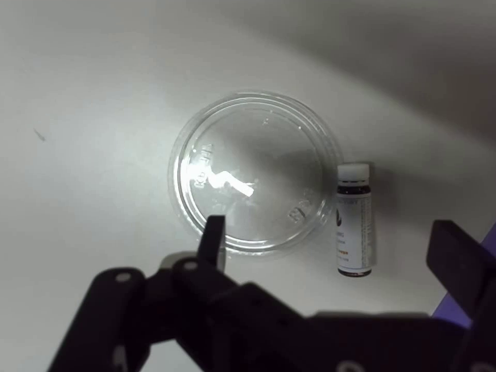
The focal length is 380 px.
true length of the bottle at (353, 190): 8.1 cm
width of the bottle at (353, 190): 2.5 cm
